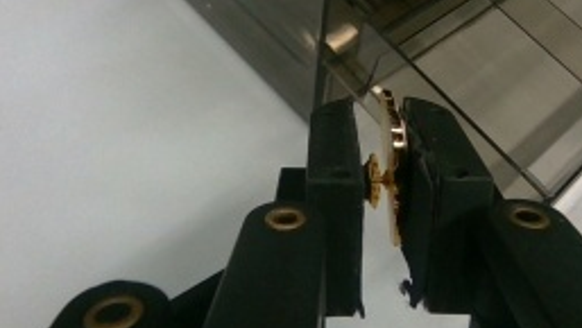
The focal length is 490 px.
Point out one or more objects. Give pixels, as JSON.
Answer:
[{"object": "small gold-coloured ornament", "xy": [388, 166]}]

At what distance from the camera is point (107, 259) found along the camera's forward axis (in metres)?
0.174

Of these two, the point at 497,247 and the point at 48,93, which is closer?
the point at 497,247

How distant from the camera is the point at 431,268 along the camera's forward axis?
3.08 inches

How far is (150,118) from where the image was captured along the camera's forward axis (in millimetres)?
201

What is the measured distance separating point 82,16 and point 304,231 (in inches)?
7.83

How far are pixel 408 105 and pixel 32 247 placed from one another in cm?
14.1

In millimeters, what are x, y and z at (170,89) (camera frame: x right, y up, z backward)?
(-50, 32, -209)

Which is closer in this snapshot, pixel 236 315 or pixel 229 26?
pixel 236 315

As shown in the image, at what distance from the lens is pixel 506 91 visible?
0.213 metres

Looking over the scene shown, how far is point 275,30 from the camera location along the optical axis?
0.578 ft

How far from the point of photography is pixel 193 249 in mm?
176

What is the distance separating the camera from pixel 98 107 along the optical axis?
20.4cm

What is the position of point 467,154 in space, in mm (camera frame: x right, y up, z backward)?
(30, 1, -80)

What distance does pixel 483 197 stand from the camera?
75 mm

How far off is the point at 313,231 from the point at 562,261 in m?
0.033

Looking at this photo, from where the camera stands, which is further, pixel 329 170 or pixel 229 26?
pixel 229 26
